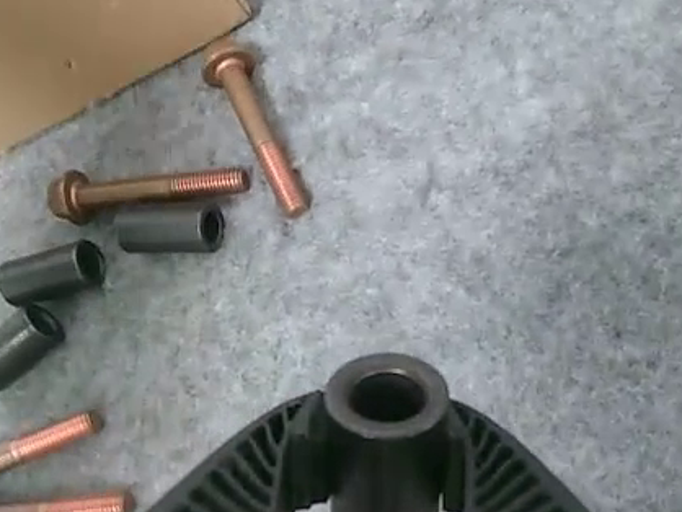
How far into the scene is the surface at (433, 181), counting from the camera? Maybe 0.255 m.
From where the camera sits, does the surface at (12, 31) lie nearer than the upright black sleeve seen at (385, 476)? No
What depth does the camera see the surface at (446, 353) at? Approximately 0.233 m.
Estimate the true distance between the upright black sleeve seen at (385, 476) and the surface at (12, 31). ~0.230 m
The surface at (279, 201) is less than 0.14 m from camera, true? No
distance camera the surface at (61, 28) I'd say 0.280 m.
